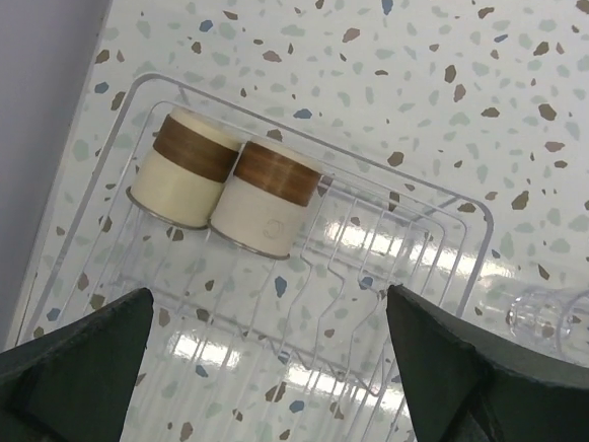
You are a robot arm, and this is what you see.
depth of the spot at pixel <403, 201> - 0.418 meters
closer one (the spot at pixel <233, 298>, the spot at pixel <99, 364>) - The spot at pixel <99, 364>
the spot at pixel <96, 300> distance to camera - 0.408 meters
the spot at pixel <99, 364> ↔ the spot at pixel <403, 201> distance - 0.360 meters
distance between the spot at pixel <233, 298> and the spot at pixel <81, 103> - 0.267 meters
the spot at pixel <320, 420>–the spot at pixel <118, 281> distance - 0.255 meters
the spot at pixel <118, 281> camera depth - 0.409 meters
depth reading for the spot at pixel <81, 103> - 0.425 meters
